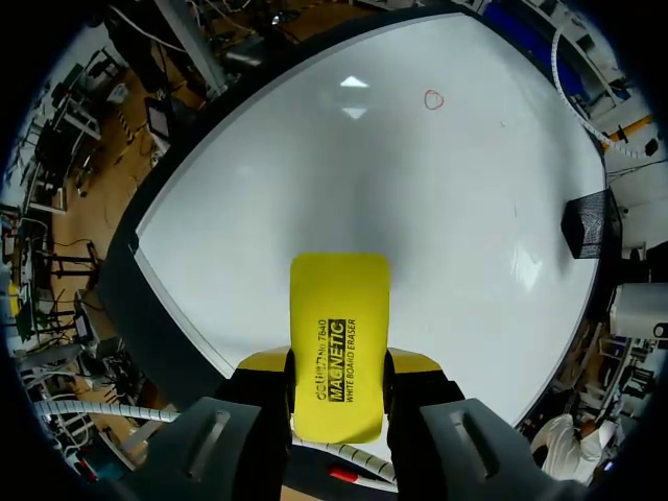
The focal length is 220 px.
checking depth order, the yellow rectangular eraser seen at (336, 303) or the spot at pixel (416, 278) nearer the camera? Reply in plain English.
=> Of the yellow rectangular eraser seen at (336, 303) and the spot at pixel (416, 278), the one in front from the camera's view is the yellow rectangular eraser seen at (336, 303).
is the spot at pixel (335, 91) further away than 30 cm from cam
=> no
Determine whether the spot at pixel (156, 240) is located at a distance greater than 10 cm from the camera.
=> yes
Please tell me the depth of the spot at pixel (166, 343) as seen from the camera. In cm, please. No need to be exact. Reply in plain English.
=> From the viewpoint of this photo, the spot at pixel (166, 343) is 18 cm away.
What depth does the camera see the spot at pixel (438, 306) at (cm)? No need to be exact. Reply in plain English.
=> The estimated depth of the spot at pixel (438, 306) from the camera is 19 cm.
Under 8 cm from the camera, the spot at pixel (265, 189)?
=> no
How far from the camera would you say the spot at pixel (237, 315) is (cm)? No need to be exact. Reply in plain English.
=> The depth of the spot at pixel (237, 315) is 18 cm.
